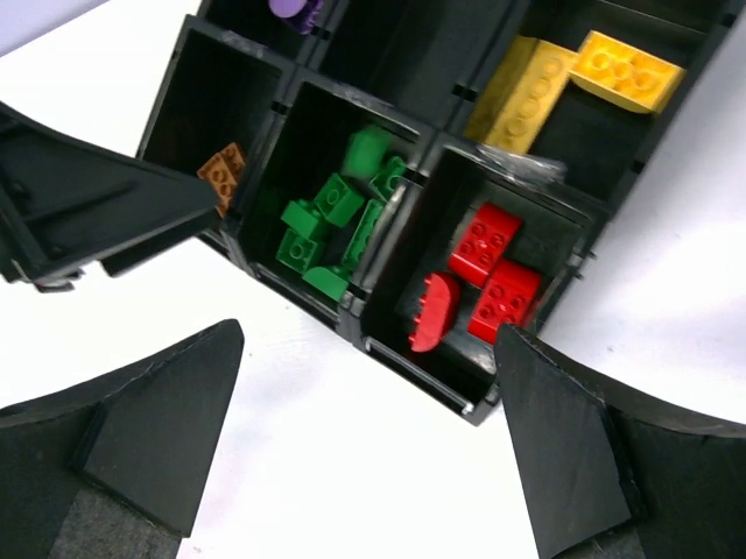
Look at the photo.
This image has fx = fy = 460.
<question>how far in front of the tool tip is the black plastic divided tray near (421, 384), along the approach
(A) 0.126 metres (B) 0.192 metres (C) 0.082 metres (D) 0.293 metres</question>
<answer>(C) 0.082 metres</answer>
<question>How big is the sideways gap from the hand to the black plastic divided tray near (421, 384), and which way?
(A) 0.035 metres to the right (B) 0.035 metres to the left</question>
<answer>(A) 0.035 metres to the right</answer>
